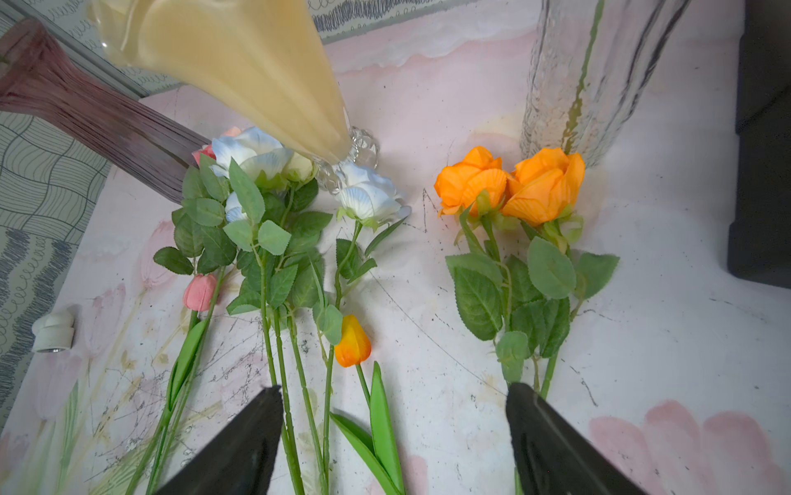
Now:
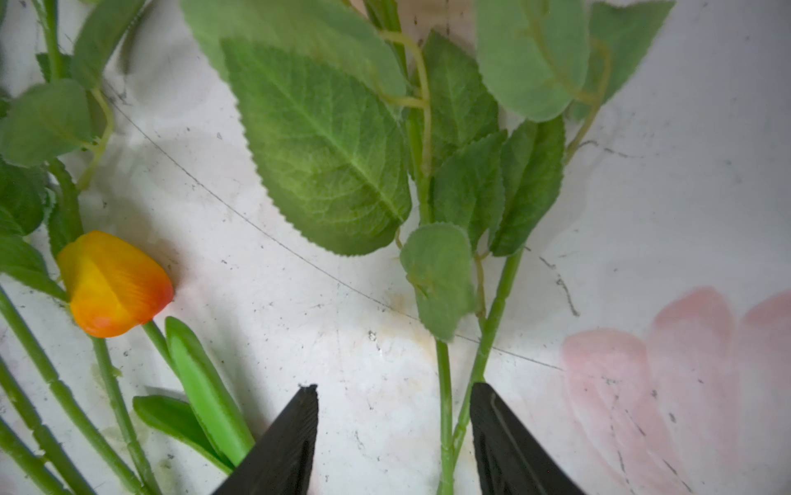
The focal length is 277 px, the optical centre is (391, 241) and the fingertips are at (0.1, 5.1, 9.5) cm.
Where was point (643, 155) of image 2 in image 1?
[620, 320]
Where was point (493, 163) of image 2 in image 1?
[540, 313]
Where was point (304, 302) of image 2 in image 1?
[436, 371]
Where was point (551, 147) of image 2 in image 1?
[565, 309]
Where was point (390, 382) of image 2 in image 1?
[482, 431]
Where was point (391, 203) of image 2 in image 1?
[494, 321]
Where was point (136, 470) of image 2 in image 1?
[324, 456]
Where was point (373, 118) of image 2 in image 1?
[491, 289]
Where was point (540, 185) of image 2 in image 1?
[561, 324]
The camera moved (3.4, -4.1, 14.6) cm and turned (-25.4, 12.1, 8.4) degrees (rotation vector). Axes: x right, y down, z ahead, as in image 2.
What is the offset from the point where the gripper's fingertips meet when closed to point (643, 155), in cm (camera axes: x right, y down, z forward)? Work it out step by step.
In image 1: (620, 320)
Lens distortion: small
Corrected for the turn = (620, 320) rotated by (25.4, -12.1, -8.4) degrees = (534, 167)
Disparity in x = 534 - 643 = -109 px
Pixels from centre = 534 - 391 = 143 px
Depth = (focal length * move right - pixels from centre * move ahead) / disparity = (277 * 3.4 - 143 * 14.6) / (-109) = (941.8 - 2087.8) / (-109) = -1146 / (-109) = 10.5 cm
Right of the camera ≈ 9.6 cm
Down from the camera ≈ -3.1 cm
From the fingertips = (right, down, depth) - fingertips = (9.6, -3.1, 10.5) - (0.1, 5.1, 9.5) = (9.5, -8.2, 1.0) cm
Would the fingertips close on that exact spot? no
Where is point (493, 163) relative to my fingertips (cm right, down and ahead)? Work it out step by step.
In image 1: (540, 313)
Lens distortion: small, but non-square pixels can throw off triangulation
Depth by eye ≈ 10.3 cm
Right of the camera ≈ 3.8 cm
Down from the camera ≈ -2.7 cm
From the fingertips = (right, down, depth) - fingertips = (3.8, -2.7, 10.3) - (0.1, 5.1, 9.5) = (3.7, -7.8, 0.8) cm
Would the fingertips close on that exact spot? no
